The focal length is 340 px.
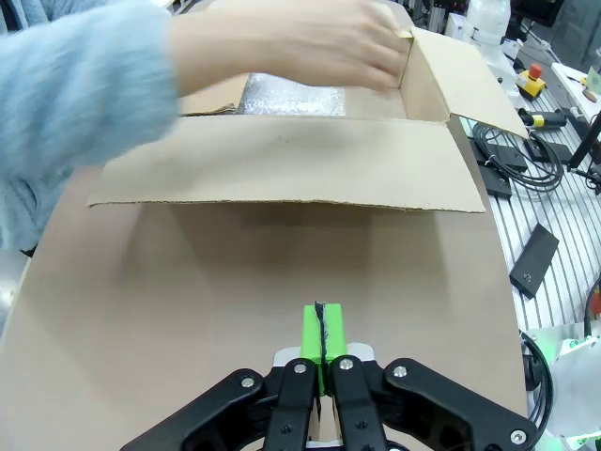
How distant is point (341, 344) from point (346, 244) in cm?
24.6

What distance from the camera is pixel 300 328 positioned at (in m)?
0.31

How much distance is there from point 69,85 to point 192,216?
23.0 cm

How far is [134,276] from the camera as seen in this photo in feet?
1.12

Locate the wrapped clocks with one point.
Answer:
(293, 97)

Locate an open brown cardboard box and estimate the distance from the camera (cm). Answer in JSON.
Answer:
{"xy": [283, 169], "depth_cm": 27.4}

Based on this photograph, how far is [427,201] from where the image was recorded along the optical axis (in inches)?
9.93

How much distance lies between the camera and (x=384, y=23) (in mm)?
239

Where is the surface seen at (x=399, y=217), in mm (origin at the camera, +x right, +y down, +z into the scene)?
(116, -15, 382)

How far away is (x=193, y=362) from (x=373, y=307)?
18.1 cm

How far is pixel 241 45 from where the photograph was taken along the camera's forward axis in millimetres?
206

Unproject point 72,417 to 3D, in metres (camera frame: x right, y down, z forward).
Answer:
(-0.231, 0.191, 0.253)

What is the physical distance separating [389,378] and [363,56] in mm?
228

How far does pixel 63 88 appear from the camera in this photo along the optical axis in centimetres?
16.9

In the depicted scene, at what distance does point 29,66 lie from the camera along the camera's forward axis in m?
0.15

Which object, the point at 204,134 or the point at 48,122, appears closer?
the point at 48,122

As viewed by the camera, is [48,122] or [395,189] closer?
[48,122]

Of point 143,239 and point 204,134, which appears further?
point 143,239

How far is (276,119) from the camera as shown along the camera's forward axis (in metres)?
0.32
